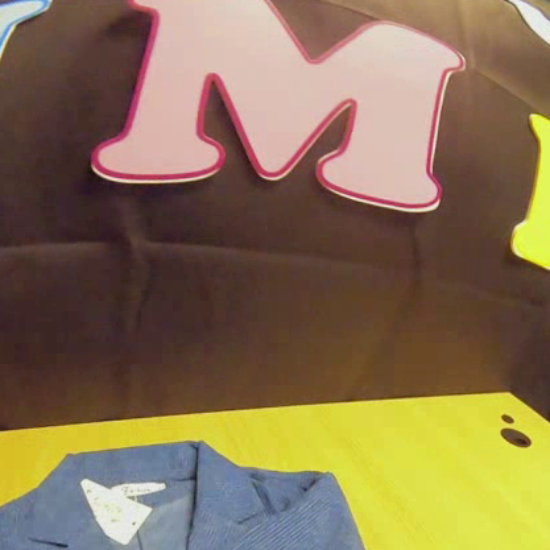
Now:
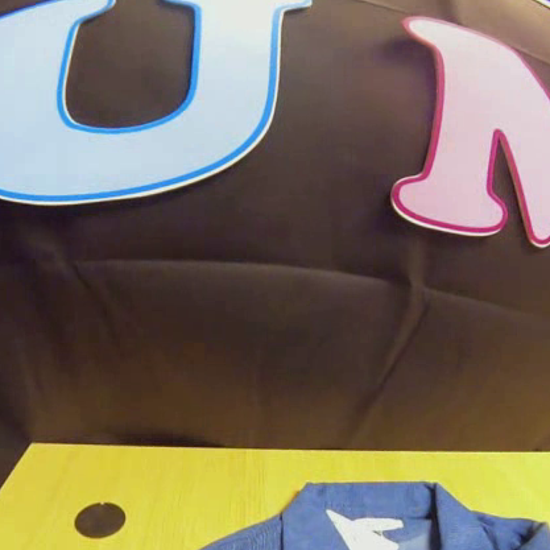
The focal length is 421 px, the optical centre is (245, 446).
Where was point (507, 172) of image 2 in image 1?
[223, 112]
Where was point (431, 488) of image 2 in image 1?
[196, 447]
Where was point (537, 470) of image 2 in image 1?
[340, 420]
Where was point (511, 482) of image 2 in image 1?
[310, 435]
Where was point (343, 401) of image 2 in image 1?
[98, 370]
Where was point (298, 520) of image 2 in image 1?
[50, 491]
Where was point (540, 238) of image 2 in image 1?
[270, 170]
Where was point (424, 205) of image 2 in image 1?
[125, 162]
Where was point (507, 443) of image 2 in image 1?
[301, 396]
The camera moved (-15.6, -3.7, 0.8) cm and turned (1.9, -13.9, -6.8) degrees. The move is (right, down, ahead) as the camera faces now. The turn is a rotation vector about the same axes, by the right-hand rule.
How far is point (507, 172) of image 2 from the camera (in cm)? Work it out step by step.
In image 1: (223, 112)
Lens distortion: too large to triangulate
Estimated depth: about 25.3 cm
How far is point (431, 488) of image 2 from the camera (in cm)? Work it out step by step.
In image 1: (196, 447)
Lens distortion: too large to triangulate
Estimated depth: about 44.6 cm
